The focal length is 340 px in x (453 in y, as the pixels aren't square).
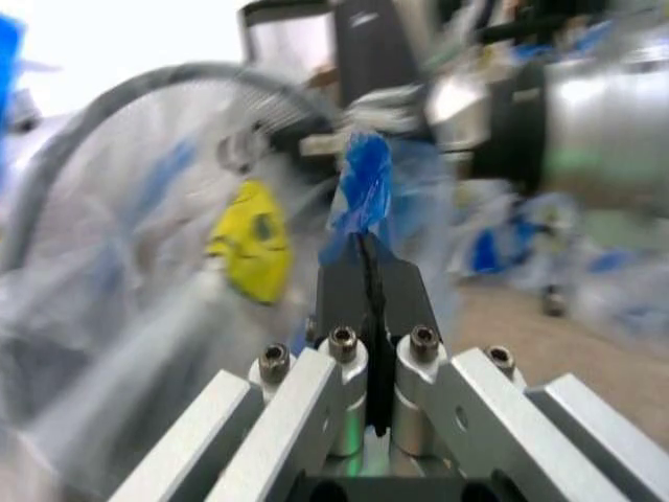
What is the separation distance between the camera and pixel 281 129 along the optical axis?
0.26 metres

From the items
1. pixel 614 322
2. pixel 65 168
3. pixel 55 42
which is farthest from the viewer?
pixel 614 322

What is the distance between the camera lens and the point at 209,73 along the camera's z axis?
0.761 ft

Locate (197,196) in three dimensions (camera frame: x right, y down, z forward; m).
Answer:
(-0.088, -0.029, 0.222)

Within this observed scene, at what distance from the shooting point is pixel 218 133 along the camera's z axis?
0.24m

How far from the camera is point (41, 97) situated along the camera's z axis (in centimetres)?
34.2

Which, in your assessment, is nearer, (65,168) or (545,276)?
(65,168)

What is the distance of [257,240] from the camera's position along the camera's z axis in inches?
8.07

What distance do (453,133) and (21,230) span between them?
23.1cm

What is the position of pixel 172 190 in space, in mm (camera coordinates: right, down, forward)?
(-99, -30, 211)

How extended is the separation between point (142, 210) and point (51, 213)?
4.3 centimetres

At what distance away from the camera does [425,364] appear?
0.278ft

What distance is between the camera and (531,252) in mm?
742

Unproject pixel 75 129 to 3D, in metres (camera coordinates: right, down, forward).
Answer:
(-0.133, -0.049, 0.175)

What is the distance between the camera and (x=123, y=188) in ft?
0.62

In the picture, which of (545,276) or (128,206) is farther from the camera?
(545,276)

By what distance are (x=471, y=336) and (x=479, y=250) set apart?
0.18 m

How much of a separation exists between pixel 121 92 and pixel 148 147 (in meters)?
0.03

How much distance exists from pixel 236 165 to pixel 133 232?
84 millimetres

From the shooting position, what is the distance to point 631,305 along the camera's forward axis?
619 millimetres

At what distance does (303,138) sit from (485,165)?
131 mm

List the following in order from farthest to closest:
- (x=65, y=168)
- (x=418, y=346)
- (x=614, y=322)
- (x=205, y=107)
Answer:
(x=614, y=322) → (x=205, y=107) → (x=65, y=168) → (x=418, y=346)
